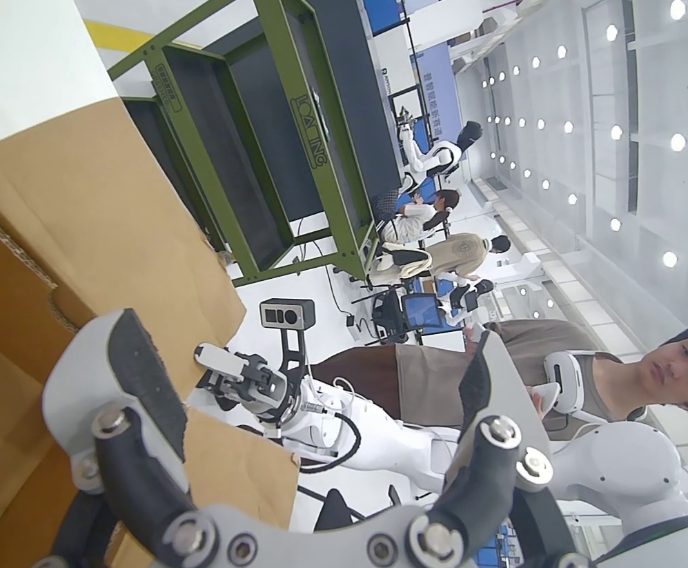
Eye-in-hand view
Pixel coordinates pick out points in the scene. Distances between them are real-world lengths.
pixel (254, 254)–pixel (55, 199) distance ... 33.9 inches
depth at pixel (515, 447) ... 2.9 inches
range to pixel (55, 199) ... 7.5 inches
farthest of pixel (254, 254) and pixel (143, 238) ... pixel (254, 254)
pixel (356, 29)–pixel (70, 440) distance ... 53.1 inches
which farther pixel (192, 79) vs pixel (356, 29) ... pixel (356, 29)
